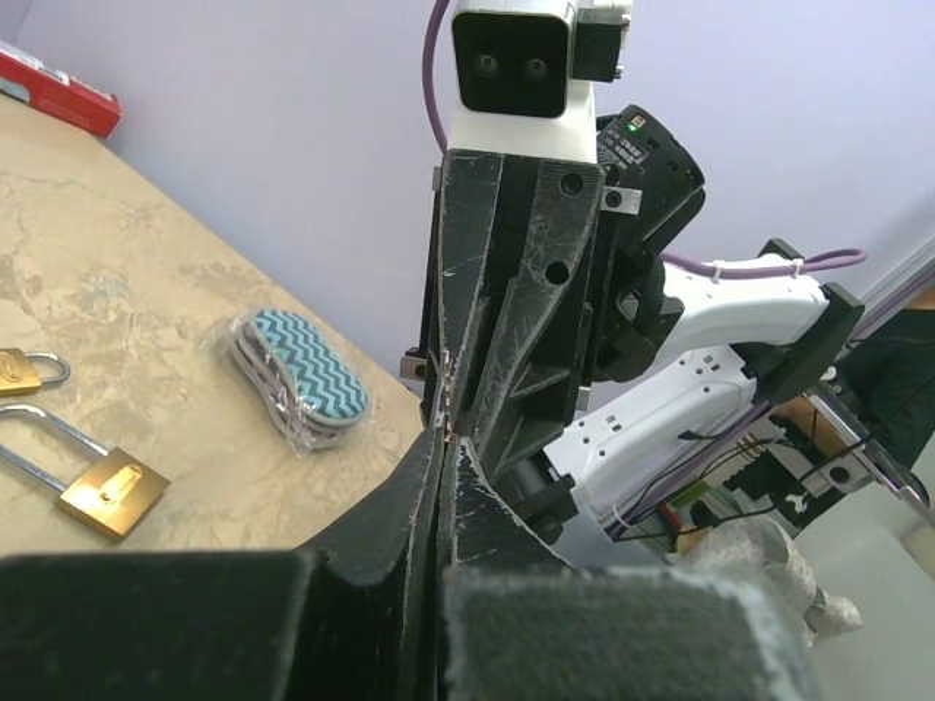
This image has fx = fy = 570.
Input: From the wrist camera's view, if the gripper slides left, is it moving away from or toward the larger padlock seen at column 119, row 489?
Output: toward
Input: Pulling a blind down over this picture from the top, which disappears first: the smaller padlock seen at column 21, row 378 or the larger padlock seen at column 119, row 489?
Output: the smaller padlock
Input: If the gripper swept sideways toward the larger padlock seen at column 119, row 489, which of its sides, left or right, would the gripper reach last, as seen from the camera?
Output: left
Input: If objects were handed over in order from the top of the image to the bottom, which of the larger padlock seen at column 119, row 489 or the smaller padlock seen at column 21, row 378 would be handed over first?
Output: the smaller padlock
